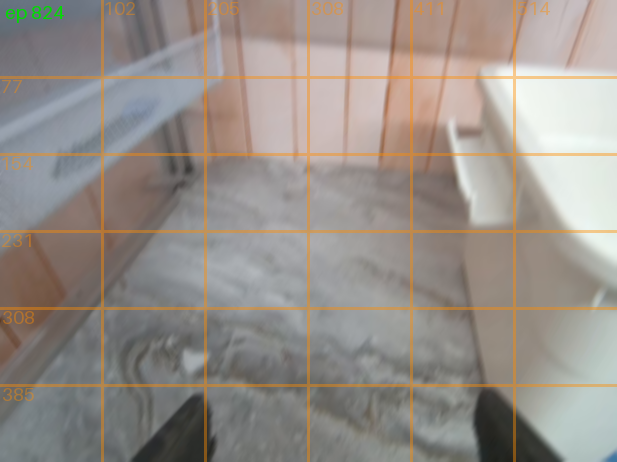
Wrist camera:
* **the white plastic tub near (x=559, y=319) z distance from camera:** 15.4 cm
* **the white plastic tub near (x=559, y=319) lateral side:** Right
